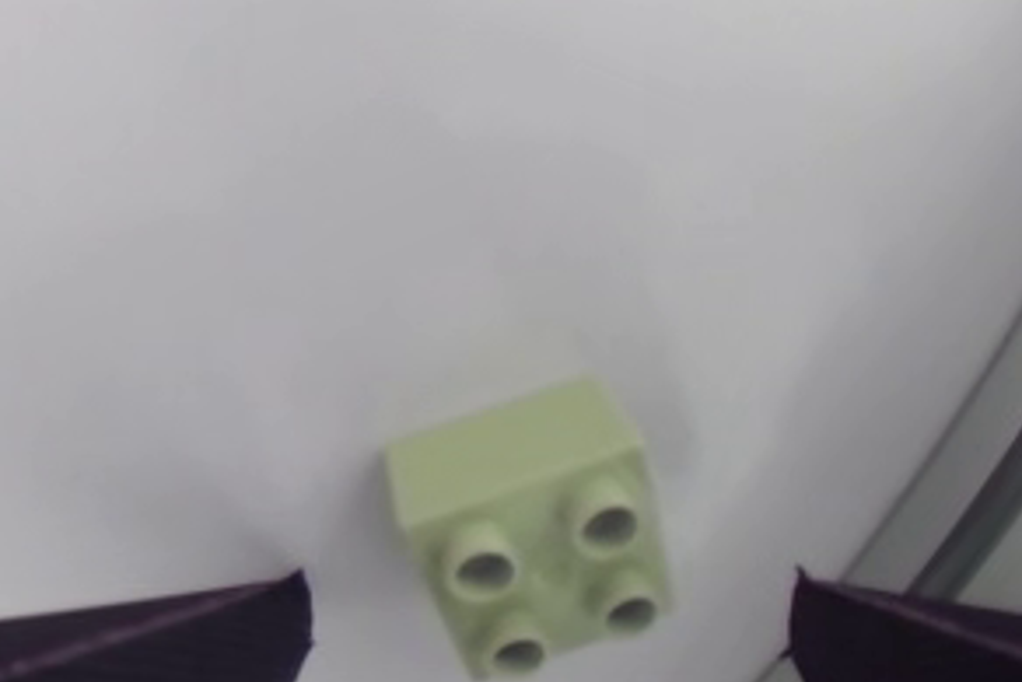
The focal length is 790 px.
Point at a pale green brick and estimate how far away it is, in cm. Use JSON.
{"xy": [523, 536], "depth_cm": 9.6}
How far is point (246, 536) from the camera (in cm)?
11.0
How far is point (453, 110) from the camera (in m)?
0.091
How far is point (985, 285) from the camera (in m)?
0.125
